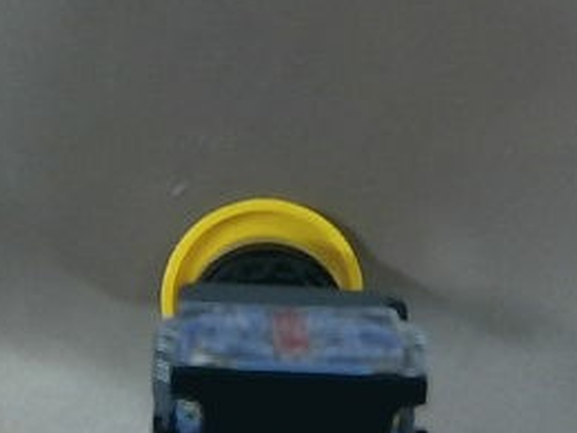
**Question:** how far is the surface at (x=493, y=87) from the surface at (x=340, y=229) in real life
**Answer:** ~1.6 in

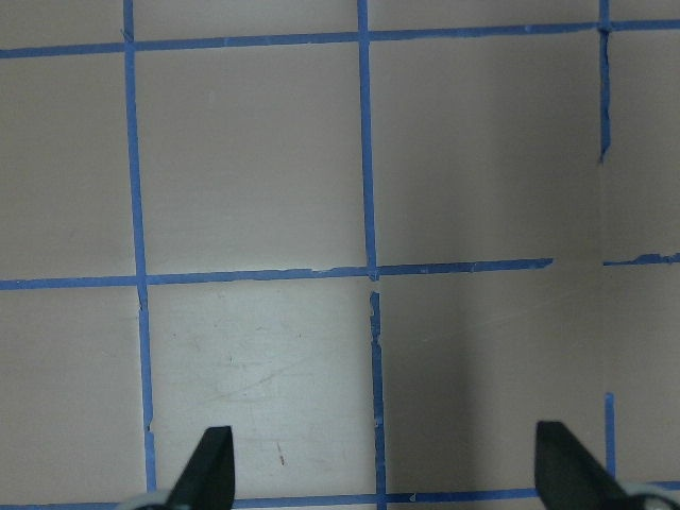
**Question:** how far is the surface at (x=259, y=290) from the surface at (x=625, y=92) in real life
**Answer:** ~16.8 in

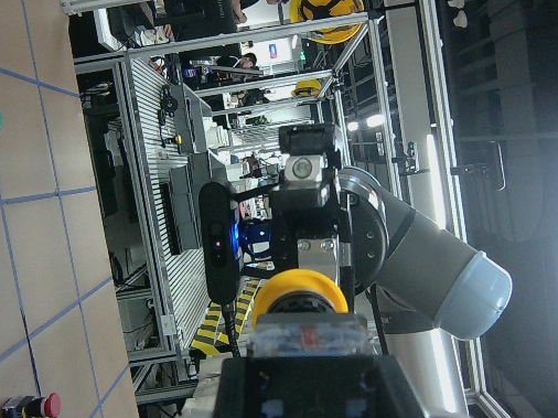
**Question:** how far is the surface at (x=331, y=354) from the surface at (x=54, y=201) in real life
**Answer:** ~41.4 in

